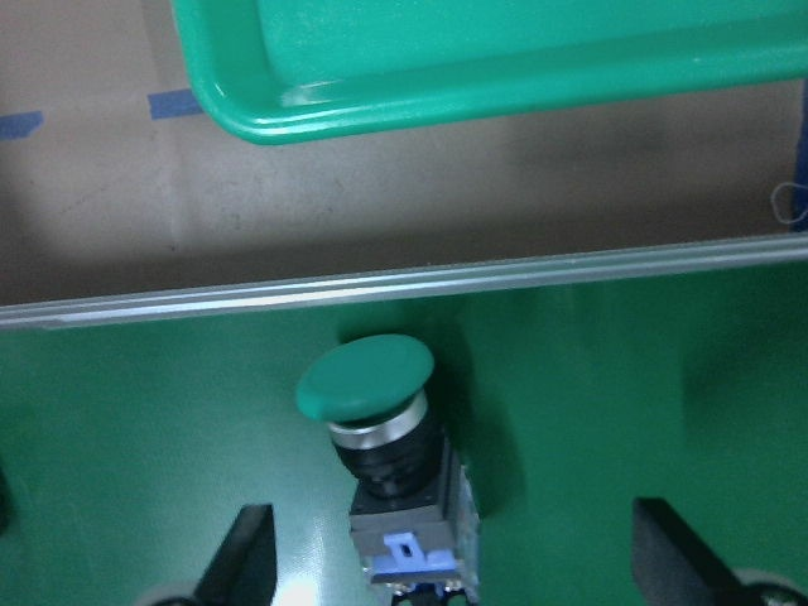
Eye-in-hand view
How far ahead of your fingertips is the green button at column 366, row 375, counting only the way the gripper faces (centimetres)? 0.7 centimetres.
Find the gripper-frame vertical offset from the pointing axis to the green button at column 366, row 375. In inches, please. 1.5 inches up.
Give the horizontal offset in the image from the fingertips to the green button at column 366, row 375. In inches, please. 0.9 inches to the left.
